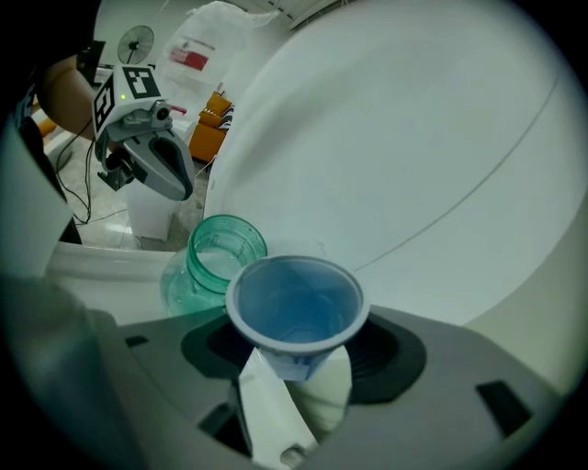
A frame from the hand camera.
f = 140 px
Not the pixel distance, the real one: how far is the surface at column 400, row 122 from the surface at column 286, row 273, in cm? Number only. 22.5
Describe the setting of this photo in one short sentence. It is an indoor room with white surfaces, a pale floor and a fan in the background.
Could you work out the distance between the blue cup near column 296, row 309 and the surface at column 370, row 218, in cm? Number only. 12.3
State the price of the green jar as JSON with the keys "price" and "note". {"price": null, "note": "The photo doesn't show what the jar cost."}
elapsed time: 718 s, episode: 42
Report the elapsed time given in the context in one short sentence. The elapsed time is 718 s.
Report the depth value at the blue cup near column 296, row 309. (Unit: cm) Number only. 10.3
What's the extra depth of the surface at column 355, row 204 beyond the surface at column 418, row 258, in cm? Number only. 5.9
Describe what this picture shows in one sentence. A fisheye view from a gripper shows a blue cup held at its jaws, with a clear green jar just behind it, a white curved surface to the right, and another gripper-like device with black-and-white square markers at the upper left.
